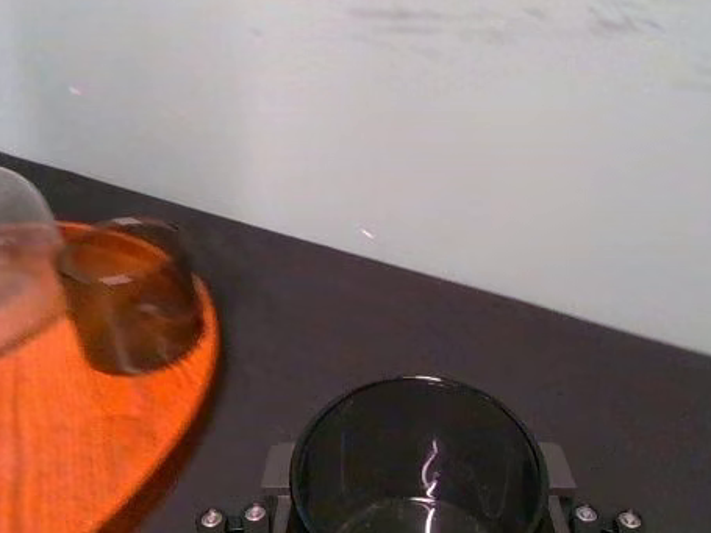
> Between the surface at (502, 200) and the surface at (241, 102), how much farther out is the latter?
About 3.1in
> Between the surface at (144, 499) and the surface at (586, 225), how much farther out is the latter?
About 3.8in
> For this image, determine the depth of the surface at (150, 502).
About 10.0in
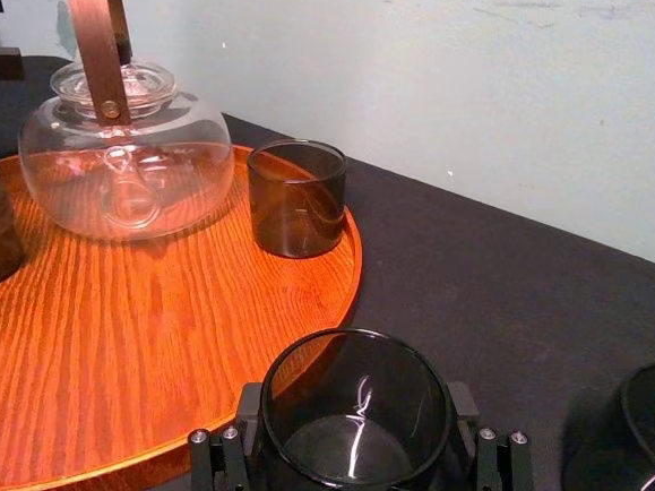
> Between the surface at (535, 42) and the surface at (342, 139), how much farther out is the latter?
About 5.7in
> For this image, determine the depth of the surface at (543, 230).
About 13.9in
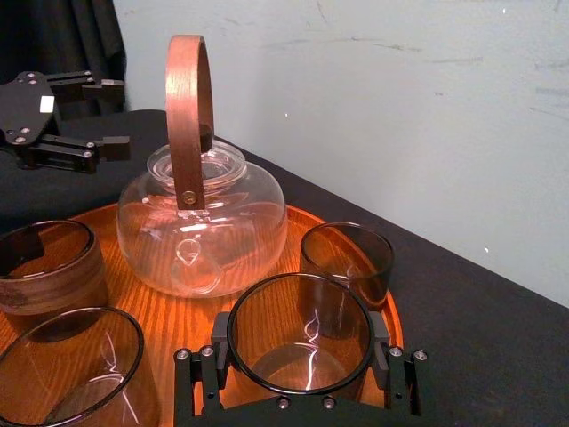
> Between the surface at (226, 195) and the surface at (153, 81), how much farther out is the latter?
About 20.5in
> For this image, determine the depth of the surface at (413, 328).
About 10.4in
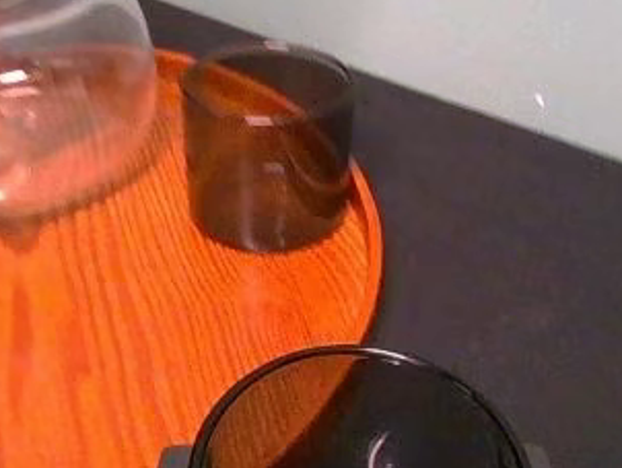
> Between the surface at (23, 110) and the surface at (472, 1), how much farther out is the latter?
About 4.7in
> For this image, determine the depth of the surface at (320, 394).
About 7.4in
